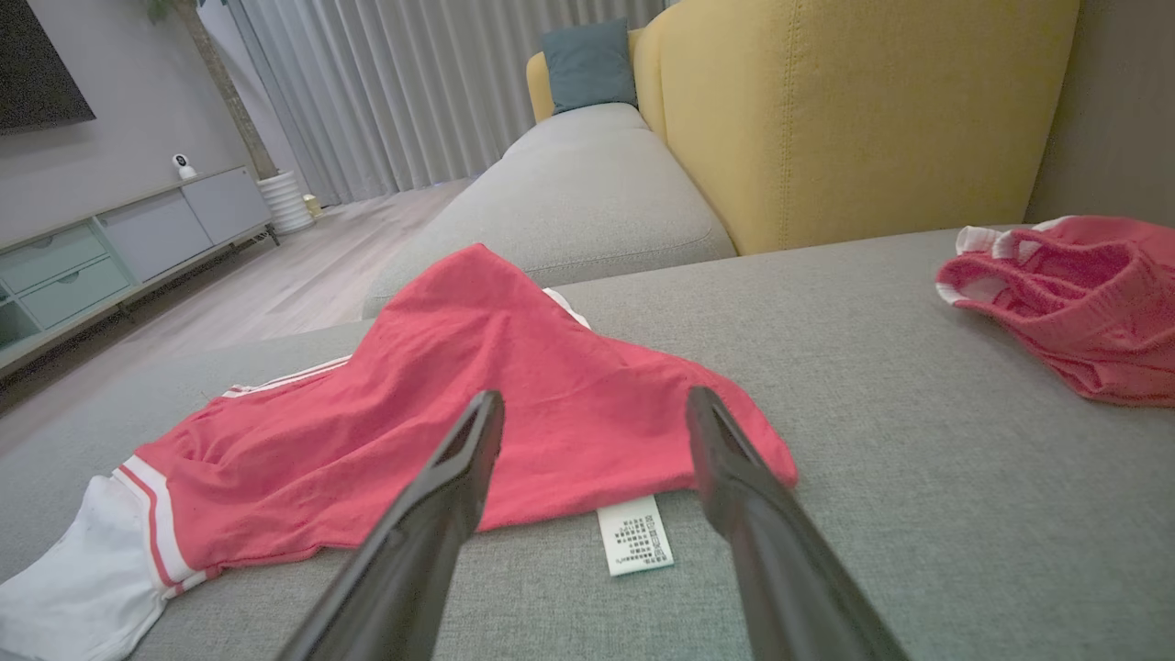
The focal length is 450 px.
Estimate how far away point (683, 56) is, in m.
0.90
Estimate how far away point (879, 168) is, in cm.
47.0
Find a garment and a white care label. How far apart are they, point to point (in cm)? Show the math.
Garment: at (1070, 278), depth ≈ 22.5 cm
White care label: at (638, 552), depth ≈ 18.2 cm
Offset across the image ≈ 26.2 cm
Depth offset = 22.5 - 18.2 = 4.3 cm
Distance = √(offset across the image² + depth offset²) = √(26.2² + 4.3²) = 26.6 cm
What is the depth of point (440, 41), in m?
3.12
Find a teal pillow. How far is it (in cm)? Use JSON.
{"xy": [585, 49], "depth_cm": 236.5}
